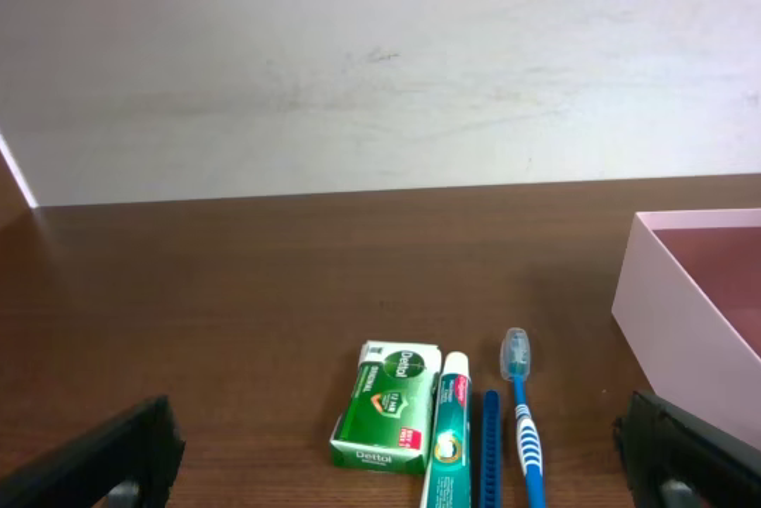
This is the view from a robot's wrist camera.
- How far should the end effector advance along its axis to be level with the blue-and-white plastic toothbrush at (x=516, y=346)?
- 193 mm
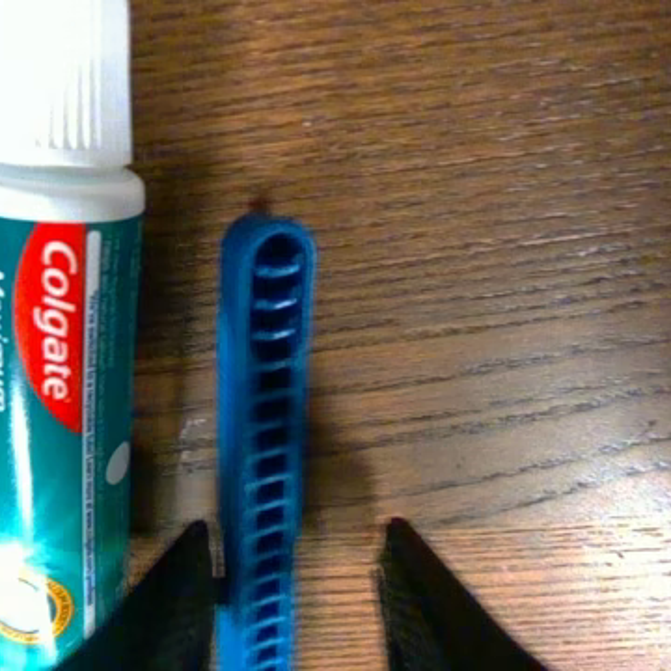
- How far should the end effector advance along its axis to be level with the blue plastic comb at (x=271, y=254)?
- 6 mm
